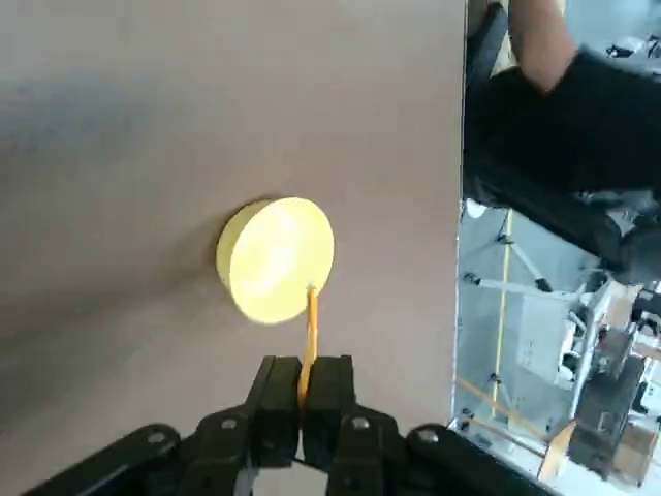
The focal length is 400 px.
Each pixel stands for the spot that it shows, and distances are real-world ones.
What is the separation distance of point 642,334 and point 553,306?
1.482 feet

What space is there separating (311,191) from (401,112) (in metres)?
0.167

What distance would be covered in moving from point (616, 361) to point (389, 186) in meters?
2.209

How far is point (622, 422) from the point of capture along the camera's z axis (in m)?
2.108

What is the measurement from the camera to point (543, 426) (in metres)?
2.584

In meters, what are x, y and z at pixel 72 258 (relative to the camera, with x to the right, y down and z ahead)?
(-0.188, 0.005, 0.286)

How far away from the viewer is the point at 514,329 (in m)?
2.658

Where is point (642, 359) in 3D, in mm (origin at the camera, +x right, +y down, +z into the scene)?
(1644, 568, 2105)

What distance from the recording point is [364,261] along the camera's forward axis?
52.4 cm

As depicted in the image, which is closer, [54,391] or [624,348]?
[54,391]

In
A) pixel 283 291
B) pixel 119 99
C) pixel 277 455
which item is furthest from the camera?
pixel 283 291

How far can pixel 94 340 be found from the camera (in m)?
0.312

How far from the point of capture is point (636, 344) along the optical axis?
2.153 meters

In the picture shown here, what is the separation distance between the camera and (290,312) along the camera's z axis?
0.393 m

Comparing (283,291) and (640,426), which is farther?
(640,426)

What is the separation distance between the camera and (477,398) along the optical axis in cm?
307.2

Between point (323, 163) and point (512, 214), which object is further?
point (512, 214)

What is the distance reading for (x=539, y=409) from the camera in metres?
2.567

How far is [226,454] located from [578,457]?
2.989 metres

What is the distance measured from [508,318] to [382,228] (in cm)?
267.2

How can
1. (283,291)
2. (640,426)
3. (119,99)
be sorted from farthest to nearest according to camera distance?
(640,426), (283,291), (119,99)

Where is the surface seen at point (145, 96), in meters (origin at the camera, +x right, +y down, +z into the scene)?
(-0.138, -0.114, 0.290)

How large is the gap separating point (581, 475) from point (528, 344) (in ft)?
4.277
